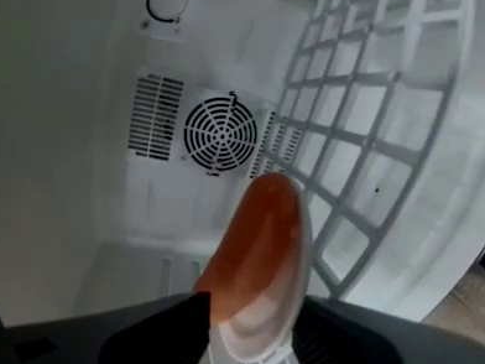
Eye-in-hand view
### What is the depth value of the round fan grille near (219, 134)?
19.0 cm.

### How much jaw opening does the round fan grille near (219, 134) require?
8.0 cm.

